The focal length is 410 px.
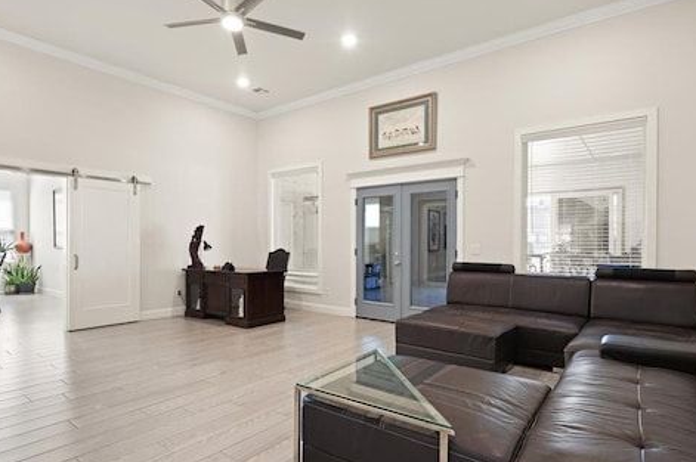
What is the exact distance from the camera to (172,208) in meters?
6.76

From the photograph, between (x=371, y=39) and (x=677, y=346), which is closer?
(x=677, y=346)

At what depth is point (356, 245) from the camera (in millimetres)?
6657

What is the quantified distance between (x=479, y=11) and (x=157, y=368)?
513 centimetres

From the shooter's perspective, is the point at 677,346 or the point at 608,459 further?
the point at 677,346

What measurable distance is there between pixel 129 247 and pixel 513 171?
5.61 m

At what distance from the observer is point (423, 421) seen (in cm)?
164

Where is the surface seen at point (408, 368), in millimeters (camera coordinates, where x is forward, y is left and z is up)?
(2473, -370, -851)

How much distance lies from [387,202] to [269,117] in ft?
10.4

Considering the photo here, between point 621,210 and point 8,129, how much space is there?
24.2ft

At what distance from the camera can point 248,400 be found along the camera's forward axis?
122 inches

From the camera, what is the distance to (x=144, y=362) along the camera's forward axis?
13.3 feet

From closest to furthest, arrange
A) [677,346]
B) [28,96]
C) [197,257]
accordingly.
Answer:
1. [677,346]
2. [28,96]
3. [197,257]

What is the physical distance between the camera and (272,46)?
5.39 m

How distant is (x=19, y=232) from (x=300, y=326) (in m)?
8.76

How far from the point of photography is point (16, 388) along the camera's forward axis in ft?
10.8

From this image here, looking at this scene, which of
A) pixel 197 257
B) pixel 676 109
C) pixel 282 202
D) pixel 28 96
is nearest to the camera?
pixel 676 109

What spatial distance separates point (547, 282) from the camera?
176 inches

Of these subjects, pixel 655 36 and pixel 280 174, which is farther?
pixel 280 174

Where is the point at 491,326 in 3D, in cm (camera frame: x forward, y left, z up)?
(379, -134, -91)

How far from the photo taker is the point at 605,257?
15.2 ft

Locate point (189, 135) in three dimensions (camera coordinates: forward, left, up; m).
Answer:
(6.98, 2.73, 1.64)

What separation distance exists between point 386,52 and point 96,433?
17.5ft
